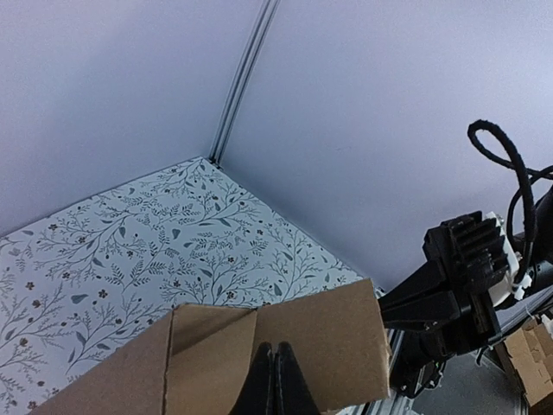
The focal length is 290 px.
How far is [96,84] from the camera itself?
1.451 ft

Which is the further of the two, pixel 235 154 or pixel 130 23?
pixel 235 154

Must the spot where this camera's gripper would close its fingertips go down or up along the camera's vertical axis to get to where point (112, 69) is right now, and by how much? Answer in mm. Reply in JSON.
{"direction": "up", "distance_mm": 299}

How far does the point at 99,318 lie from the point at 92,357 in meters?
0.072

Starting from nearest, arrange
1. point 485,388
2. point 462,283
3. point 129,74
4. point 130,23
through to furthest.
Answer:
point 462,283 → point 130,23 → point 129,74 → point 485,388

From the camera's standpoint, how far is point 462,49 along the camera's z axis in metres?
0.485

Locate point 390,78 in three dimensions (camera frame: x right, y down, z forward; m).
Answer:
(0.267, -0.284, 0.594)

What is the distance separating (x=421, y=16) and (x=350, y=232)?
1.890 ft

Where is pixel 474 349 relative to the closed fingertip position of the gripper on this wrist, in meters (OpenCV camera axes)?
(0.147, 0.055, 0.070)

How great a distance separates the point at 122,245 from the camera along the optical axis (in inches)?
21.06

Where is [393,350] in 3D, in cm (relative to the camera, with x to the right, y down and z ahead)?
(27.4, 33.7, 57.7)

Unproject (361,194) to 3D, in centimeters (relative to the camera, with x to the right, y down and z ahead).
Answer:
(22.5, -2.2, 73.1)

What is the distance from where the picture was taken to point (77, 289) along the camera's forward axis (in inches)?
16.71

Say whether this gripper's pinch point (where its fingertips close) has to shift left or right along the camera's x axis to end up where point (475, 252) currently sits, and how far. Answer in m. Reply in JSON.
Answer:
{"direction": "right", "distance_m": 0.096}

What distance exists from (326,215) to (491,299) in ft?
2.138

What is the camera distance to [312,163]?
778 mm

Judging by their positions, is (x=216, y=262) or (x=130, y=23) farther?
(x=216, y=262)

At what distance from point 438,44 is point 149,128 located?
68.3cm

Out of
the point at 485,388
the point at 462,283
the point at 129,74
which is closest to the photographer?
the point at 462,283

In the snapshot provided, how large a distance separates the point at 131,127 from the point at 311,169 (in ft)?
1.535

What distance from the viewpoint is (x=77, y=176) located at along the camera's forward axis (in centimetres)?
52.8

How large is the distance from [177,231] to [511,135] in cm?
77.6

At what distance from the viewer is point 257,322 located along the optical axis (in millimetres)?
142

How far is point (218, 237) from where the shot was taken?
2.166ft

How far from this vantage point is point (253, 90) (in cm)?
79.3

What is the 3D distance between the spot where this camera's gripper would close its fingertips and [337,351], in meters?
0.026

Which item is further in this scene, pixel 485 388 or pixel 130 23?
pixel 485 388
